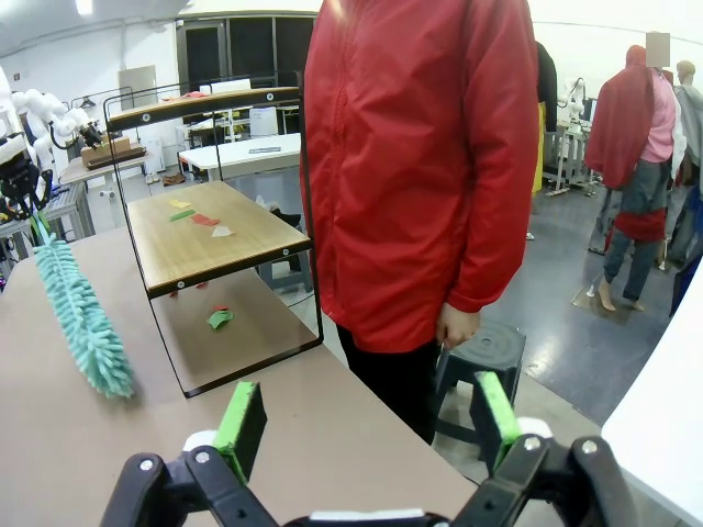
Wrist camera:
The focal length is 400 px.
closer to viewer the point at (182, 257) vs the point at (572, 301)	point at (182, 257)
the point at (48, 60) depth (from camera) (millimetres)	3911
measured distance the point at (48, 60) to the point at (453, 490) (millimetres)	6685
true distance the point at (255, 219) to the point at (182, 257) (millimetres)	139
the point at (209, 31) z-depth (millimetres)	5231
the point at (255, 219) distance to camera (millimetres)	561
